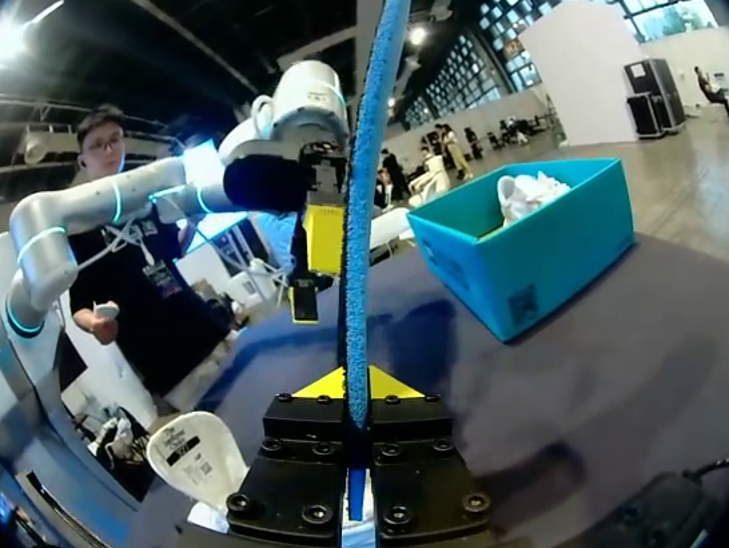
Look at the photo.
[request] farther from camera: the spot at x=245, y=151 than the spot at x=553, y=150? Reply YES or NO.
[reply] NO.
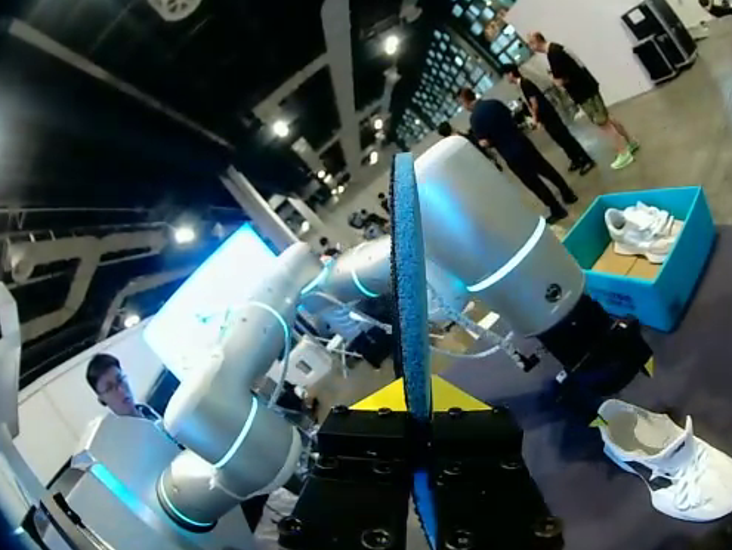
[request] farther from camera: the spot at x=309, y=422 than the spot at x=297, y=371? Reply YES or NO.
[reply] NO.
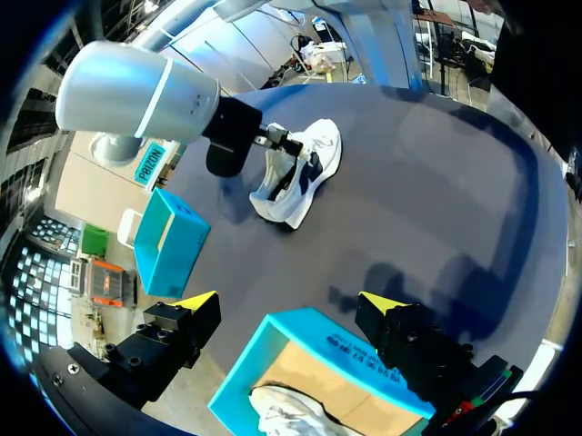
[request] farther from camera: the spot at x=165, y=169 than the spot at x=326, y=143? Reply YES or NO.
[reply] YES.
